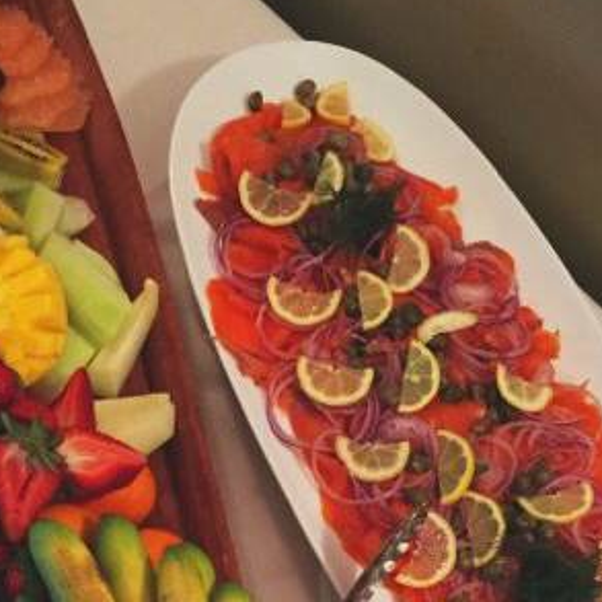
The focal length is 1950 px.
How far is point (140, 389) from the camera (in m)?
0.983
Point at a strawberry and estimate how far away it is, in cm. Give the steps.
Location: (21, 475)
Edge pixels: (17, 541), (27, 426)
Size in the image = sqrt((27 - 17)**2 + (541 - 426)**2) = 115 px
Physical size ~ 5.3 cm
Distance from the camera = focal length * physical size / size in the image = 1950 * 5.3 / 115 = 89.9 cm
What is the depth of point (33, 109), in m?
1.030
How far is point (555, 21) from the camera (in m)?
1.108
